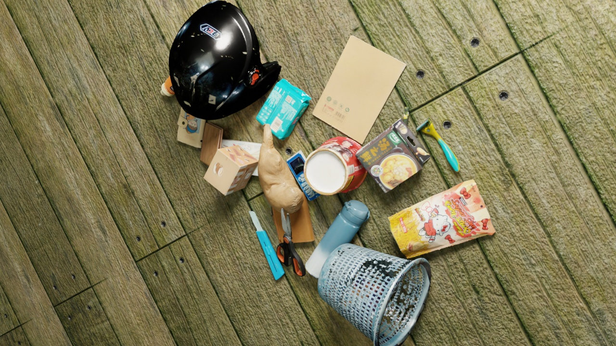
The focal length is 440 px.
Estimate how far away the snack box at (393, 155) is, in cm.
98.5
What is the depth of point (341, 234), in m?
1.054
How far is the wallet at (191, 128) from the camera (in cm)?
123.3
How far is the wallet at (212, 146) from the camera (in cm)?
119.1
